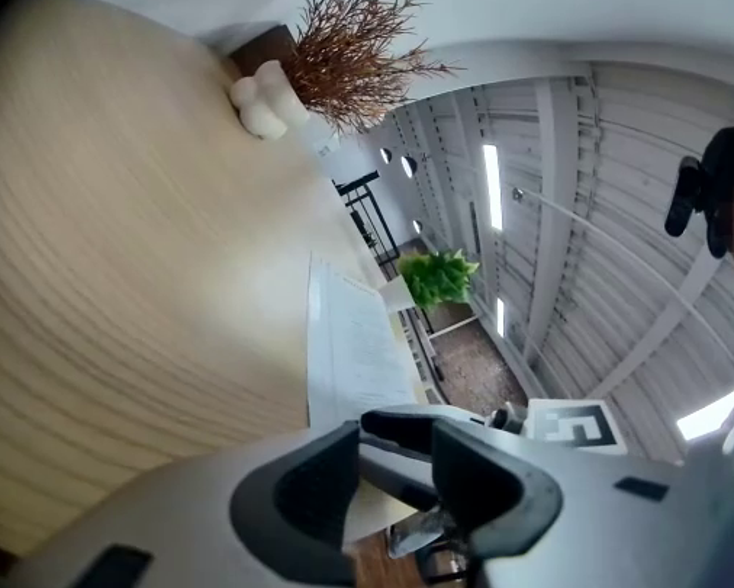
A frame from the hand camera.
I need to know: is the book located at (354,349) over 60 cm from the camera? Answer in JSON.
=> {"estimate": false}
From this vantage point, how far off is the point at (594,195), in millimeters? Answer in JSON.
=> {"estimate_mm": 1427}
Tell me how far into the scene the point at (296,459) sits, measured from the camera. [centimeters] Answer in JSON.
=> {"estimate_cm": 6.3}
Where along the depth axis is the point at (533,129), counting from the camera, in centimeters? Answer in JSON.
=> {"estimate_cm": 184.3}
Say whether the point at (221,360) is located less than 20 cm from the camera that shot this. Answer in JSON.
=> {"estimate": true}
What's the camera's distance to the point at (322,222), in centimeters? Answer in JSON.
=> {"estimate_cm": 43.5}
